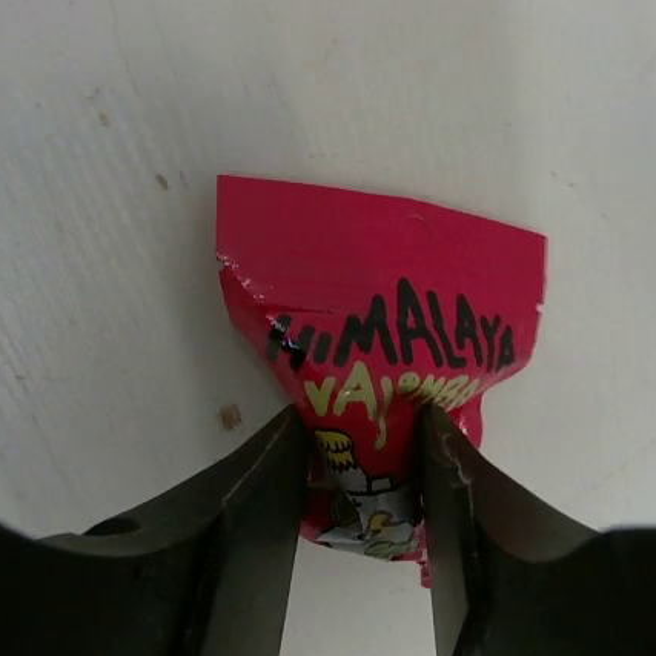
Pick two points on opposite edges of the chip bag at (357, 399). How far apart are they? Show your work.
Real span ≈ 7.7 cm
Edge pixels: (336, 547), (386, 197)
Apparent span = √((386 − 336)² + (547 − 197)²) = 354 px
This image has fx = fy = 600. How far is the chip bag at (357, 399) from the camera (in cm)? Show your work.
Distance from the camera = focal length × real span ÷ apparent span = 600 × 7.7 ÷ 354 = 13.1 cm
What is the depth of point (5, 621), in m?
0.037
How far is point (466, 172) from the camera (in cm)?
14.6
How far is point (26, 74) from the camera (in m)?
0.107
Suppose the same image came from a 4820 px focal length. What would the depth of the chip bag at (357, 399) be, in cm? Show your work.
Distance from the camera = focal length × real span ÷ apparent span = 4820 × 7.7 ÷ 354 = 104.8 cm
